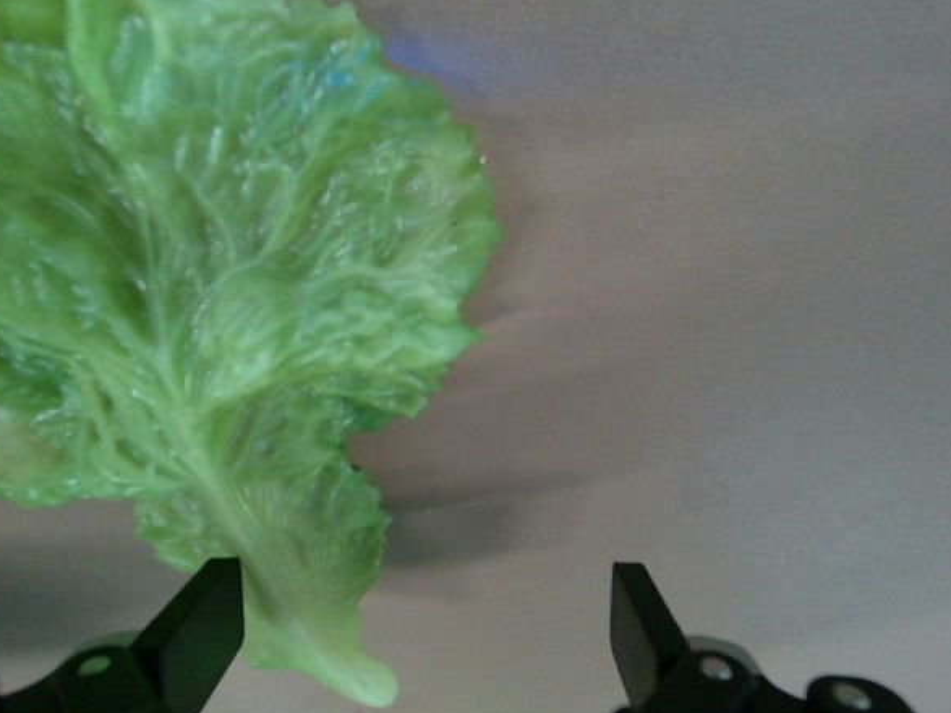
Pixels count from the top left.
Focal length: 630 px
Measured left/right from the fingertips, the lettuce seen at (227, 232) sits 0.034 meters left.
